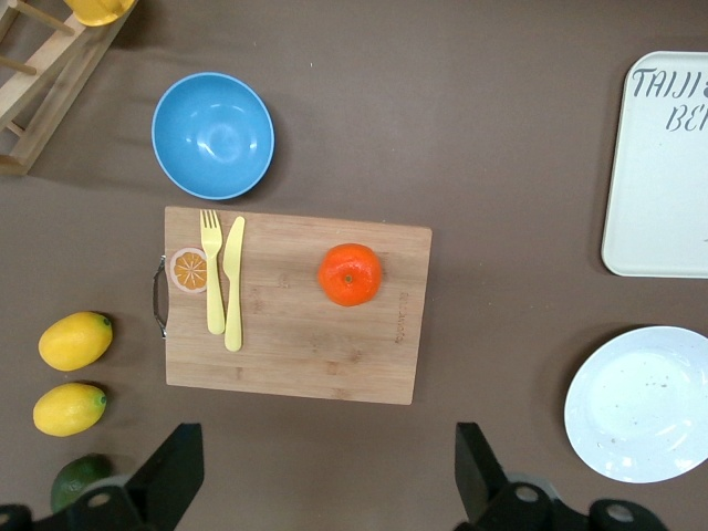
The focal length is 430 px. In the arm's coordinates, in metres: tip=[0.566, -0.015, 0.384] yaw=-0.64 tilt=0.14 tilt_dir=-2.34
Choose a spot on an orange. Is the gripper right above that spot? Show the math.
Orange: at (350, 268)
Where the gripper would land: (353, 260)
Error right in the image: about -0.004 m
Error up in the image: about -0.009 m
Image right, in the arm's axes = (cos(yaw), sin(yaw)) = (cos(-0.64), sin(-0.64)) = (0.802, -0.597)
Image up, in the arm's axes = (-sin(yaw), cos(yaw)) = (0.597, 0.802)
Move = error right * image right + error up * image up = -0.004 * (0.802, -0.597) + (-0.009) * (0.597, 0.802) = (-0.009, -0.005) m
Target = tip + move = (0.566, -0.015) + (-0.009, -0.005) = (0.557, -0.020) m
Length of the move = sqrt((-0.009)^2 + (-0.005)^2) = 0.010 m
Lined up (within 0.02 m)? 0.010 < 0.02, so yes
